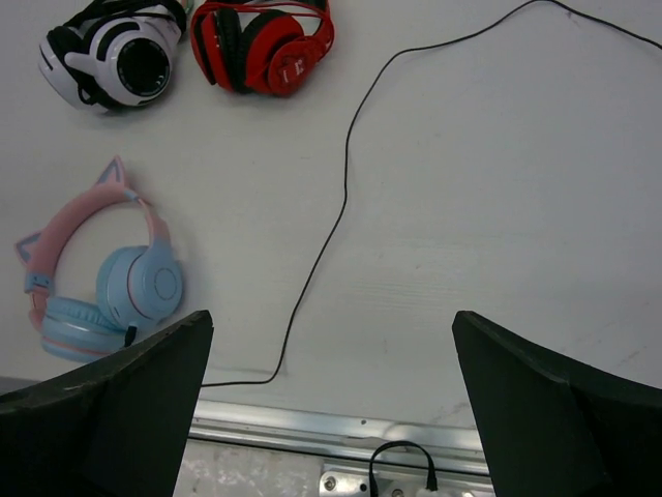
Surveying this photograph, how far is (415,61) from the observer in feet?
1.53

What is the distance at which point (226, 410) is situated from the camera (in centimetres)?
40.4

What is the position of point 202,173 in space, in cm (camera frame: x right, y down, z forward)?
(-15.9, -9.3, 48.2)

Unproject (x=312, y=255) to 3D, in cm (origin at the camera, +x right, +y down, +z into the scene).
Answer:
(-2.4, 0.4, 42.9)

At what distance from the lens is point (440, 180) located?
1.388ft

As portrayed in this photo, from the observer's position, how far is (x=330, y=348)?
15.74 inches

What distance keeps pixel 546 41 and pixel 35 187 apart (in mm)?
648

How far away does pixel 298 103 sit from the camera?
482 millimetres

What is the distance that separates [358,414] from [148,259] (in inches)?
9.80

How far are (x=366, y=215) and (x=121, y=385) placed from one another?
13.95 inches

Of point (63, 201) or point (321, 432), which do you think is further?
point (63, 201)

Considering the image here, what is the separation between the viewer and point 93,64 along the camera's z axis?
448 millimetres

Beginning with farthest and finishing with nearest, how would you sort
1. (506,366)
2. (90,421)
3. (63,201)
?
(63,201), (506,366), (90,421)

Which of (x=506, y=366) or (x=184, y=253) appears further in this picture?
(x=184, y=253)

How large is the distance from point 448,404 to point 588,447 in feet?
1.03

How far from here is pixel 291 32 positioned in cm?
42.6

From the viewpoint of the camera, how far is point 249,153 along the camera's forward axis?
1.563 feet

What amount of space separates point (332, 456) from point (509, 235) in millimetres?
267

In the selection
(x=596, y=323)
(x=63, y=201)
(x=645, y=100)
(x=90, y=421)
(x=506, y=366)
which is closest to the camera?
(x=90, y=421)

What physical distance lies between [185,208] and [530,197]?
0.38 meters

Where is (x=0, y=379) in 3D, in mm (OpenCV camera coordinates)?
(-385, 146, 461)

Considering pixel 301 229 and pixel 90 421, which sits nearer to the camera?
pixel 90 421

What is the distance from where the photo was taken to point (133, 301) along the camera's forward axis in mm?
377
